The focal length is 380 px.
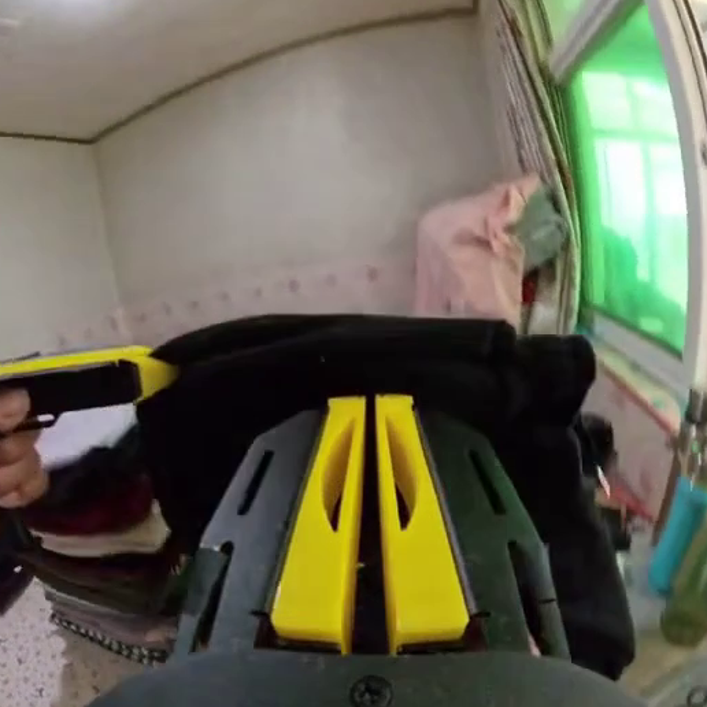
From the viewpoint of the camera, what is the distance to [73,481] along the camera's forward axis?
447 mm

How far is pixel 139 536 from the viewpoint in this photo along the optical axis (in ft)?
1.531

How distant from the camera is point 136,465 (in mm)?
474

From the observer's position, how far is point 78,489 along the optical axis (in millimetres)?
447

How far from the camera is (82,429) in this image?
514 millimetres

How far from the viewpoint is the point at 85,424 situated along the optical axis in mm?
526
